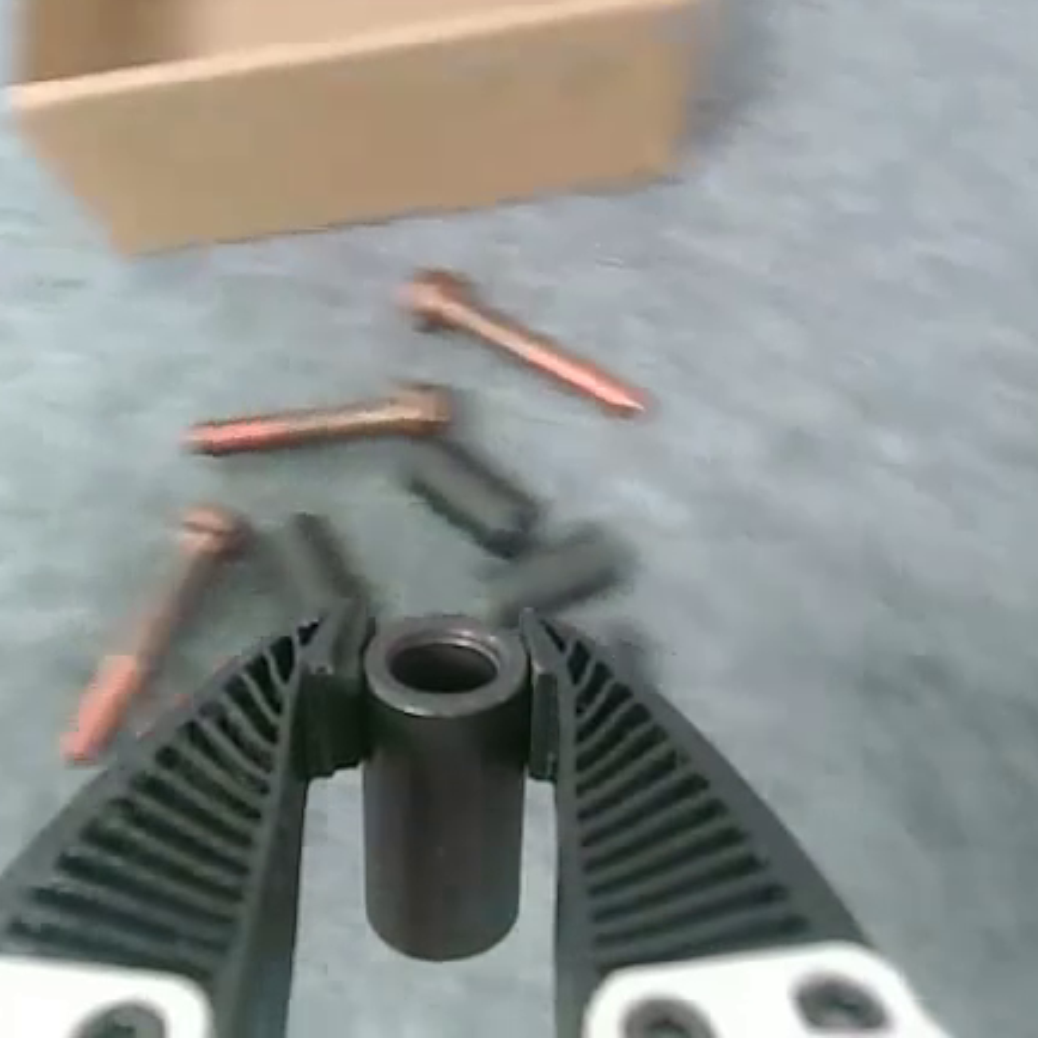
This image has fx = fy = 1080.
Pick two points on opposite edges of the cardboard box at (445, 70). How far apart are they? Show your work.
Real size ≈ 19.5 cm
Edge pixels: (20, 70), (690, 70)
Size in the image = 690 - 20 = 670 px
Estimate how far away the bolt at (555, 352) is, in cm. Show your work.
Real size ≈ 7.4 cm
Edge pixels: (408, 287), (640, 390)
Size in the image = √((640 - 408)² + (390 - 287)²) = 254 px
Depth = focal length × real size / size in the image = 1080 × 7.4 / 254 = 31.5 cm
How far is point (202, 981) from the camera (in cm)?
7.9
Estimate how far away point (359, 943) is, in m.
0.249
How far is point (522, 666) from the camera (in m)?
0.125
